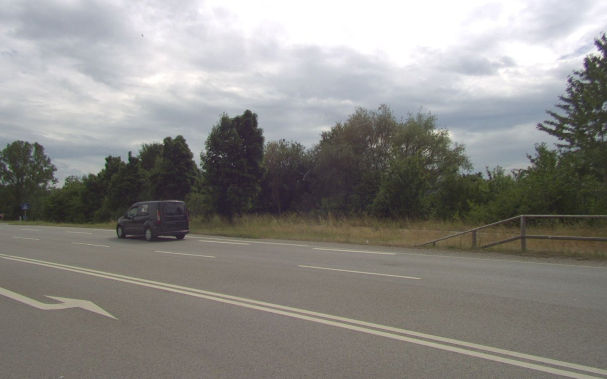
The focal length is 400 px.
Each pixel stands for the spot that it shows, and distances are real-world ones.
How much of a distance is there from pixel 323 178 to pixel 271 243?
1945cm

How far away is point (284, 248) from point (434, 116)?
26357 millimetres

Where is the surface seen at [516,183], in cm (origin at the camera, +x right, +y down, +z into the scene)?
(1304, -34, 2583)

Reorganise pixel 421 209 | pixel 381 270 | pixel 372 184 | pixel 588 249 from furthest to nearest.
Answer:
pixel 372 184, pixel 421 209, pixel 588 249, pixel 381 270

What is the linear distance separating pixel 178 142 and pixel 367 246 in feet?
87.3

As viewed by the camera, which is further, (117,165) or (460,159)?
(117,165)

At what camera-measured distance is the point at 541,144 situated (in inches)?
911

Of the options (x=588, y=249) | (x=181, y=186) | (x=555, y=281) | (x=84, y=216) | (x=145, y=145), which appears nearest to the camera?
(x=555, y=281)

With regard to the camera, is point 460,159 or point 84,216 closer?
point 460,159

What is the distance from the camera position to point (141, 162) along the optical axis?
55.1 meters

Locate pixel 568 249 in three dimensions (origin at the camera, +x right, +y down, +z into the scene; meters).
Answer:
(7.30, 1.62, 11.68)

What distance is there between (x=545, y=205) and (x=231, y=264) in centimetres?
1955

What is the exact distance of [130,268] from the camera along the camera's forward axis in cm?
966

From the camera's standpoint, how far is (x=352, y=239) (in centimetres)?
1844

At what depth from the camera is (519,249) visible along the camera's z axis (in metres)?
12.2

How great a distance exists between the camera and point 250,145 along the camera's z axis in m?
28.7

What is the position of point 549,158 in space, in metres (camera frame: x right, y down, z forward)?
(12.13, -1.47, 20.91)

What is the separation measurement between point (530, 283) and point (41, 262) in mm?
11985

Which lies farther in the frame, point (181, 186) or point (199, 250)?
point (181, 186)

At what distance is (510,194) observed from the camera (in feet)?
77.2

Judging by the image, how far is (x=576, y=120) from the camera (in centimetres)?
2028

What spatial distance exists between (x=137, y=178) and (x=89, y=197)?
10089 millimetres

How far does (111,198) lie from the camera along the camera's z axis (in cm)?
4296
